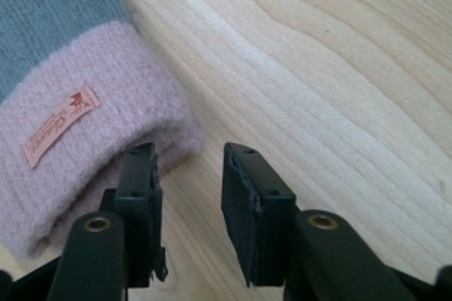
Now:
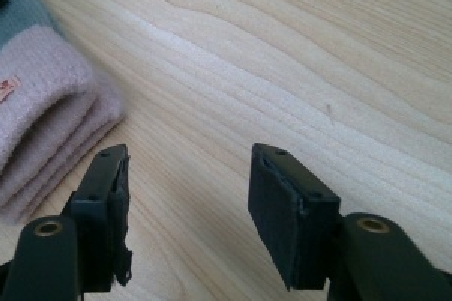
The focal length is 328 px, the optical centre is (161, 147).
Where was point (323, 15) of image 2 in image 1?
out of view
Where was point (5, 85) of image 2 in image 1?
[78, 100]
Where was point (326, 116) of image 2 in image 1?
[436, 195]
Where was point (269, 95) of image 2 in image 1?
[372, 155]
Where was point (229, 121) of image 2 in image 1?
[320, 176]
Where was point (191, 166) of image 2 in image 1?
hidden
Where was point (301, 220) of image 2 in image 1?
on the gripper
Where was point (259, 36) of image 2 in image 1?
[371, 80]
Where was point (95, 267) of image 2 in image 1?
on the gripper
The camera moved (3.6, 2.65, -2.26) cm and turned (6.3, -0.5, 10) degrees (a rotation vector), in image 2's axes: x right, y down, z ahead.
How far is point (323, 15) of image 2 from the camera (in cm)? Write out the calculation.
Same point in image 1: out of view, so can't triangulate
Estimated depth ≈ 15.7 cm
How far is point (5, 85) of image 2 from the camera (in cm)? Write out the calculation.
Same point in image 1: (78, 100)
Lens distortion: small
With the camera's turn undone = (78, 100) rotated by (-6.3, 0.5, -10) degrees = (78, 151)
Disparity in x = 78 − 5 = 73 px
Pixels from centre = 78 − 161 = -83 px
Depth = (focal length × move right − pixels from centre × move ahead) ÷ disparity = (328 × 3.6 − (-83) × (-2.26)) ÷ 73 = (1180.8 − 187.58) ÷ 73 = 993.22 ÷ 73 = 13.6 cm
